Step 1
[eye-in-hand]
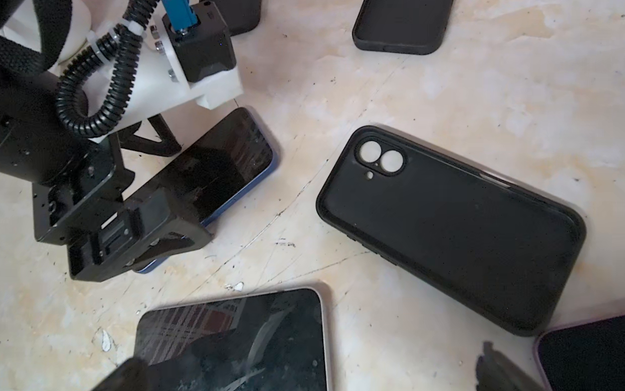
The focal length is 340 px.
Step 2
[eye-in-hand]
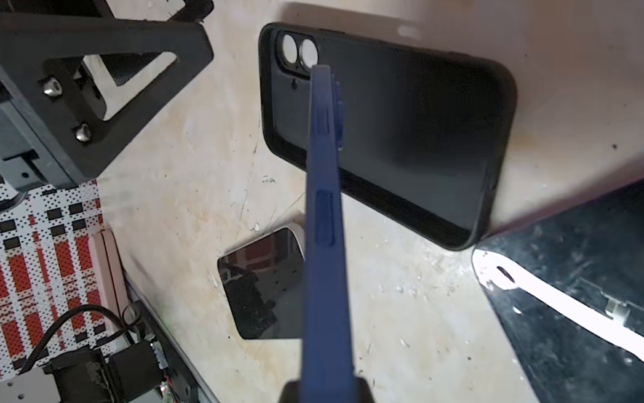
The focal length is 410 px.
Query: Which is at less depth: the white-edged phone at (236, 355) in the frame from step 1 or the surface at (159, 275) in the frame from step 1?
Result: the white-edged phone at (236, 355) in the frame from step 1
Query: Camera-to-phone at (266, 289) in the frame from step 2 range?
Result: 31.1 cm
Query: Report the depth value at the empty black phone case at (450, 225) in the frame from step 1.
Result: 21.4 cm
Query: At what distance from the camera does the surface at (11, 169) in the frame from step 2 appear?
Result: 17.8 cm
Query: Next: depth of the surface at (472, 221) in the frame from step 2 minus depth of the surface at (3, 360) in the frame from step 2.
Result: -59.1 cm
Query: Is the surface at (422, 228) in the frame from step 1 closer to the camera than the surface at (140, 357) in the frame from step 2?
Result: yes
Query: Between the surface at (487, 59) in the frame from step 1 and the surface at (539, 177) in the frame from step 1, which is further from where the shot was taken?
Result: the surface at (487, 59) in the frame from step 1
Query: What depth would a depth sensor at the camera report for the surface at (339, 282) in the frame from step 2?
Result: 7.5 cm
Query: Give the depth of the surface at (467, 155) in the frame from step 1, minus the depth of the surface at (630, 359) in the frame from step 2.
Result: 9.5 cm
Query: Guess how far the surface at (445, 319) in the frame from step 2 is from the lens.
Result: 19.8 cm
